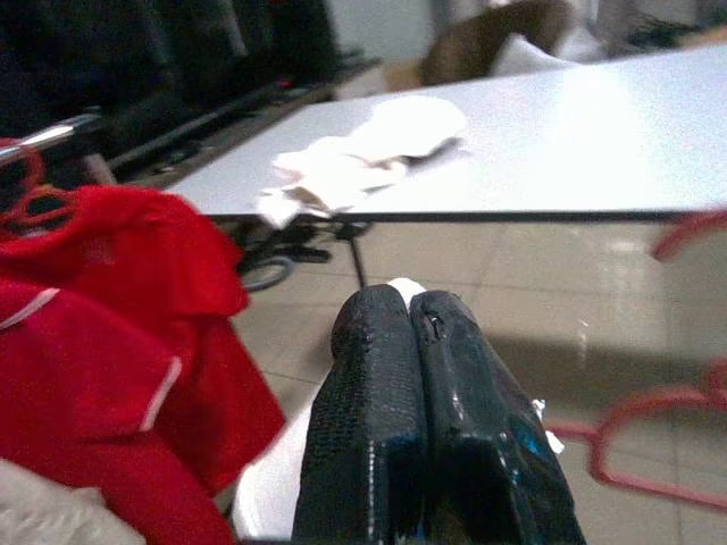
| the point at column 169, row 202 depth estimate | 25.9 inches |
| shallower of the point at column 636, row 184 and the point at column 222, row 267 | the point at column 636, row 184 |
| depth to the point at column 67, row 215 | 24.8 inches |
| nearer to lens (the point at column 579, row 186 / the point at column 205, row 495) | the point at column 579, row 186 |
| the point at column 553, row 206 observed depth | 20.3 inches |
| est. distance the point at column 67, row 215 to the point at column 222, row 267 | 8.6 inches |
